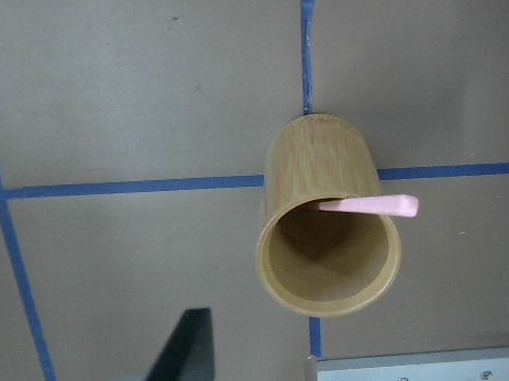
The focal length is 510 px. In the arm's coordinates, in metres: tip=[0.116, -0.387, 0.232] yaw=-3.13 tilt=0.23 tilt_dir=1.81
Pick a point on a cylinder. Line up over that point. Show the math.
Cylinder: pixel (327, 264)
Going straight down, the gripper lands at: (327, 124)
Gap right in the picture ≈ -0.005 m
Gap up in the picture ≈ -0.078 m
Picture right, in the arm's axes = (cos(yaw), sin(yaw)) = (cos(-3.13), sin(-3.13)) = (-1.000, -0.012)
Picture up, in the arm's axes = (-sin(yaw), cos(yaw)) = (0.012, -1.000)
Move = gap right · picture right + gap up · picture up = -0.005 · (-1.000, -0.012) + (-0.078) · (0.012, -1.000) = (0.004, 0.078) m
New position = tip + move = (0.116, -0.387) + (0.004, 0.078) = (0.120, -0.309) m
Distance to move = √(0.004² + 0.078²) = 0.078 m
Already lined up (within 0.02 m)? 0.078 ≥ 0.02, so no
